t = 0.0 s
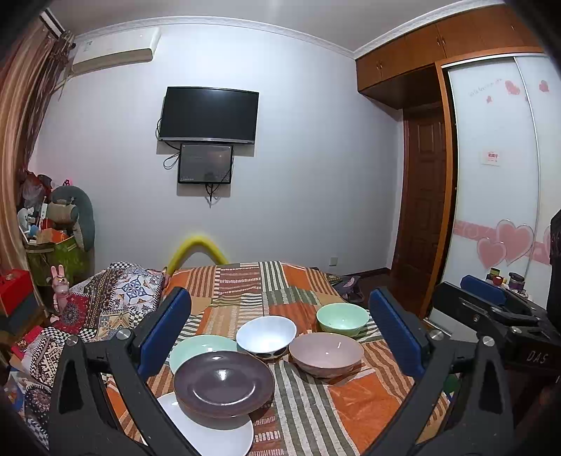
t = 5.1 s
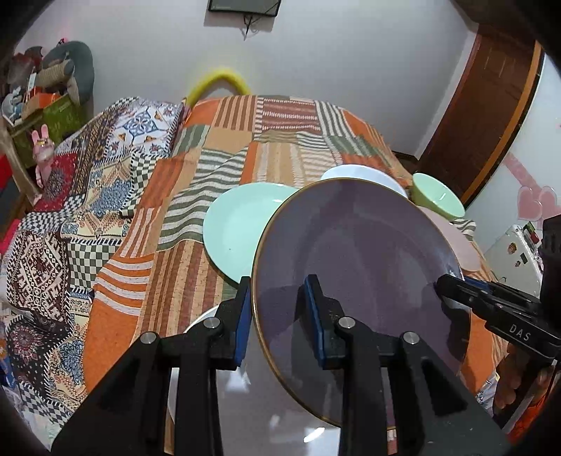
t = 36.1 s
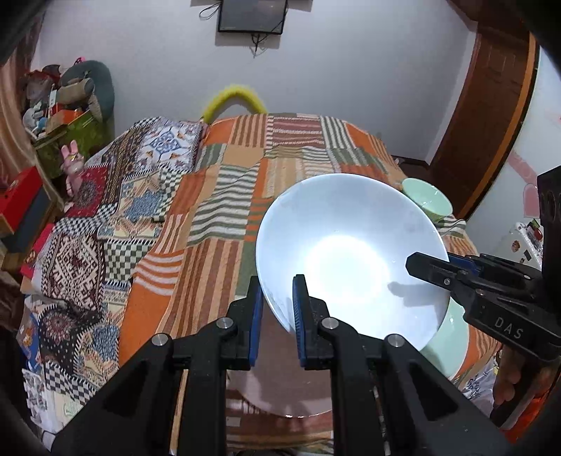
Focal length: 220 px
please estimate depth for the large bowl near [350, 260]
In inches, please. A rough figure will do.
7
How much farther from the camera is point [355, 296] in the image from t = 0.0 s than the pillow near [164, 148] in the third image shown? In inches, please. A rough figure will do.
47
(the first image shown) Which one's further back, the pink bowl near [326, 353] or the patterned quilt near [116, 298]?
patterned quilt
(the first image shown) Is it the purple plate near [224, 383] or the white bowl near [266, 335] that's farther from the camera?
white bowl
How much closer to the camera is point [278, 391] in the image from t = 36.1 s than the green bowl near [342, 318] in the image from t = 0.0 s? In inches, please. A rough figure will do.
15
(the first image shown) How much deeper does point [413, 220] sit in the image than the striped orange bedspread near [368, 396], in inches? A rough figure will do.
69
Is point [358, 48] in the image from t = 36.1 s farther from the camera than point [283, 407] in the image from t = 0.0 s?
Yep.
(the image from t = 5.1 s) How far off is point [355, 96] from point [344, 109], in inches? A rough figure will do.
40
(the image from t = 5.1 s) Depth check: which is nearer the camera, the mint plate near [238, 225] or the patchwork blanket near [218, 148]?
mint plate
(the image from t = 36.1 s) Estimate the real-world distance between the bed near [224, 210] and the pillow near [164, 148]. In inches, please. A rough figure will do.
15
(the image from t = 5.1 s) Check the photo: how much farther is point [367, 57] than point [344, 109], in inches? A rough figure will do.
18
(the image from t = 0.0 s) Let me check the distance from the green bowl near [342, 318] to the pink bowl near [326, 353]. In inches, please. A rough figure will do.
7
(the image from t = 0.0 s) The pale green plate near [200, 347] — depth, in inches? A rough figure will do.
18
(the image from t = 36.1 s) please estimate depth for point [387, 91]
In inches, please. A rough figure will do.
56
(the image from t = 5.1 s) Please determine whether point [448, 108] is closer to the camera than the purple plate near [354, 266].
Nope.
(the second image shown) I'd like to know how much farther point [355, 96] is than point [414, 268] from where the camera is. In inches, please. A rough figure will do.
50
